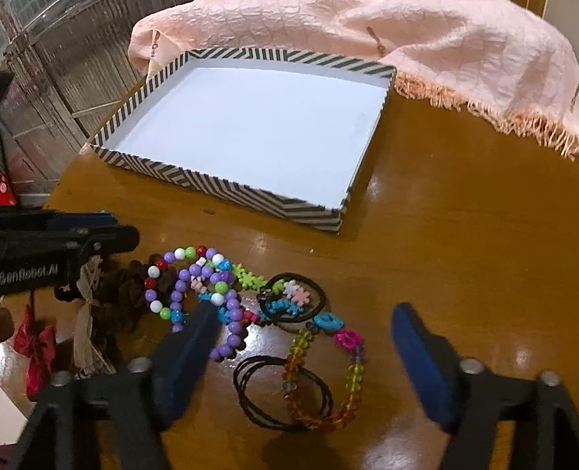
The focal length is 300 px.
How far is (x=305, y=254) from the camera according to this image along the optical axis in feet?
0.75

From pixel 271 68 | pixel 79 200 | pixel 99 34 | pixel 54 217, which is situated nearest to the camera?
pixel 54 217

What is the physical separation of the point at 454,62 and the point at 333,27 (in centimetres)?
17.6

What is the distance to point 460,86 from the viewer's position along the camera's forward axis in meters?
0.31

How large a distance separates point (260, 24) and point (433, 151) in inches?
11.78

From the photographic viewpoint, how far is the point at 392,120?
0.30m

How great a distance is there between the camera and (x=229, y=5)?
0.33 metres

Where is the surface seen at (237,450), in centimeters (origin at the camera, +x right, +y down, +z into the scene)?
(-3.7, 14.6, 15.9)

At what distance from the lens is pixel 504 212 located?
0.22 m

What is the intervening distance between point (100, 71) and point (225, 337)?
110.0 centimetres

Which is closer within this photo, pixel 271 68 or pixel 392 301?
pixel 392 301

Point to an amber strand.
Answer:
(316, 385)

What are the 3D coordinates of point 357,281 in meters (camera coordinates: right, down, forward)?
(0.050, 0.034, 0.212)

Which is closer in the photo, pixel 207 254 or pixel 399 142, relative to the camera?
pixel 207 254

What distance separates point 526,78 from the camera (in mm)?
239

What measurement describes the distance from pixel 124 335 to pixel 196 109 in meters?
0.29

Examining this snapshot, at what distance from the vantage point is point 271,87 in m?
0.35

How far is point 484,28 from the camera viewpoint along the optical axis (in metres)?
0.23
